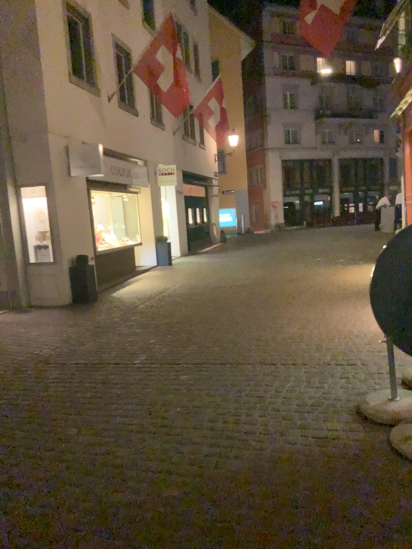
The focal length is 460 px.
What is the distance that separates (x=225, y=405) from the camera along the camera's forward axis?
3.57 m

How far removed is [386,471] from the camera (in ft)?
8.06

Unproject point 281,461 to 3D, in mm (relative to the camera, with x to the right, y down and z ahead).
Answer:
(446, 1131, 2672)

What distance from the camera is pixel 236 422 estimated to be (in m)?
3.25

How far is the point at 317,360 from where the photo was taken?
4.25 m

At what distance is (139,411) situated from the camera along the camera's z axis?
3.64 m

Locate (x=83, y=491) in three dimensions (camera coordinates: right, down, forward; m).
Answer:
(-0.71, 1.29, 2.64)

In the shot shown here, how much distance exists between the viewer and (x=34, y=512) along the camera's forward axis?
8.22 feet

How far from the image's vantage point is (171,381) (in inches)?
167

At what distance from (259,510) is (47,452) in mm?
1630

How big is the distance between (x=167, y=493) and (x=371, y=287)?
5.94 ft

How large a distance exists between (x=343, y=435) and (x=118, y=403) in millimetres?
1898

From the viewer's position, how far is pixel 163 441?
3.10m

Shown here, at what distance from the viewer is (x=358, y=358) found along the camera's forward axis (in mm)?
4125

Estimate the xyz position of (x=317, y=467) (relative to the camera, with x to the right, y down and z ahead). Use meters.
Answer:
(0.63, 1.12, 2.56)
